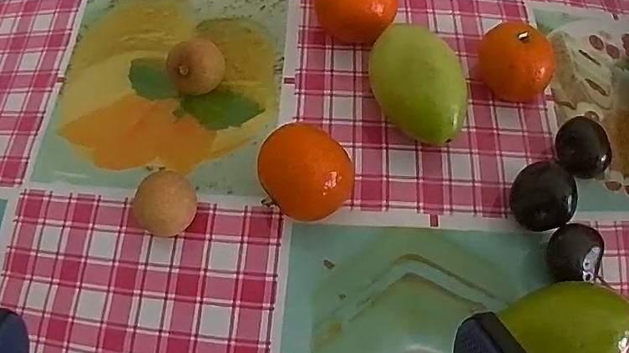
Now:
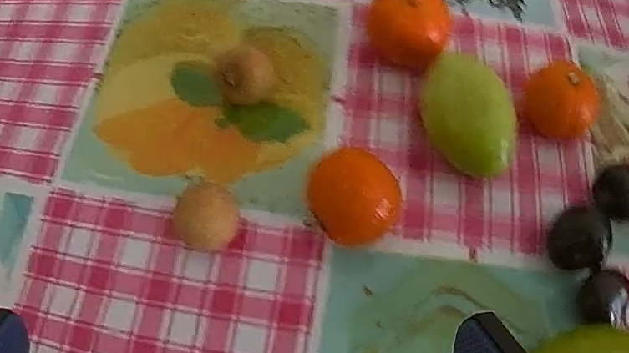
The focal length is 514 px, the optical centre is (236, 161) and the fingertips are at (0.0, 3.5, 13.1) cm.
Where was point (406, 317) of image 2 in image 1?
[368, 288]
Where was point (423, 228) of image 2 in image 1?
[382, 199]
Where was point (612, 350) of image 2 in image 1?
[586, 307]
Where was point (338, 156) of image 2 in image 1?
[286, 134]
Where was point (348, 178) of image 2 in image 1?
[297, 154]
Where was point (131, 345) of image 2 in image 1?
[103, 332]
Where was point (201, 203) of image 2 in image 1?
[157, 190]
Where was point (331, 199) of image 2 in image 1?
[280, 176]
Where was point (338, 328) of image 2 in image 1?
[301, 302]
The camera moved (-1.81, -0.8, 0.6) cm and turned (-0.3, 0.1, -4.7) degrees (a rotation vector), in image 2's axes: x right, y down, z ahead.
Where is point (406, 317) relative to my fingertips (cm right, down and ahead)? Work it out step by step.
Same point in image 1: (368, 288)
Lens distortion: too large to triangulate
Depth by eye ≈ 17.9 cm
Right of the camera ≈ 6.4 cm
Down from the camera ≈ 5.9 cm
Offset = (right, down, depth) - fingertips = (6.4, 5.9, 17.9) - (0.0, 3.5, 13.1) = (6.4, 2.4, 4.8) cm
Between the fingers? no
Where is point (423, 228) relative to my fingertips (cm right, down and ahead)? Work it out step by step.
Same point in image 1: (382, 199)
Lens distortion: too large to triangulate
Depth by eye ≈ 19.4 cm
Right of the camera ≈ 7.5 cm
Down from the camera ≈ 2.7 cm
Offset = (right, down, depth) - fingertips = (7.5, 2.7, 19.4) - (0.0, 3.5, 13.1) = (7.5, -0.8, 6.3) cm
Between the fingers? no
